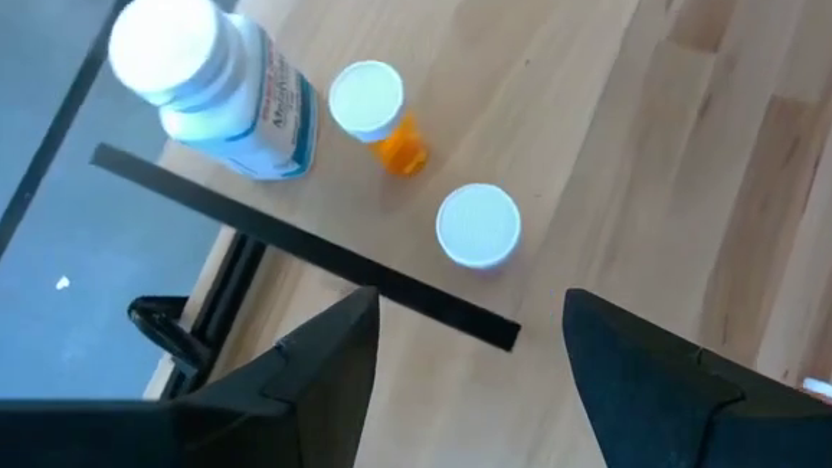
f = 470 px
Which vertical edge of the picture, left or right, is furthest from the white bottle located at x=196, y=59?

Right

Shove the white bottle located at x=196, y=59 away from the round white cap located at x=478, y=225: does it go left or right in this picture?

Left

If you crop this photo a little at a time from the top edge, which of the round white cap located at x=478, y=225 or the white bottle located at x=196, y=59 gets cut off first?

The white bottle

